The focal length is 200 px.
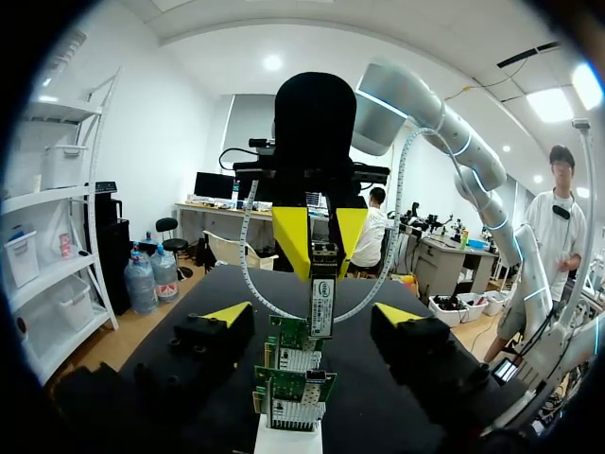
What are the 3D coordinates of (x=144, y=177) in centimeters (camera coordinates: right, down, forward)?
(-179.3, -57.8, 150.7)

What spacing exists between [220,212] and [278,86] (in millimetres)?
1970

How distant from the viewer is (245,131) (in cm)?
273.3

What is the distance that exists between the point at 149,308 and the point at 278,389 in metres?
1.667

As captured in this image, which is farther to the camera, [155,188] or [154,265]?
[155,188]

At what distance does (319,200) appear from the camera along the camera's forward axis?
2.823 metres

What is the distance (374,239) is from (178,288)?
78.57 inches

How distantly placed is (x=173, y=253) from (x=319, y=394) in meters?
2.232

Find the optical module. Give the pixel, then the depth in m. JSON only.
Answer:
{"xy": [322, 305], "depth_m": 0.108}

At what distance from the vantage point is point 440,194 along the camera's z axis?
285.5 centimetres

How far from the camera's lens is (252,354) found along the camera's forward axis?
0.295 m

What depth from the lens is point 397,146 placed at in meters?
2.793

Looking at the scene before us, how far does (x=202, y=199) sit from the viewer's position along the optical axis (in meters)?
2.548

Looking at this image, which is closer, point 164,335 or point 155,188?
point 164,335

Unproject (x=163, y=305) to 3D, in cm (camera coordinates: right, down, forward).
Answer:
(-126.5, 63.4, 125.6)

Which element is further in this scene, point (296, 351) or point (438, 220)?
point (438, 220)

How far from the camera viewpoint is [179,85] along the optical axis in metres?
1.542

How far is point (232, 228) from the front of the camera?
2925mm
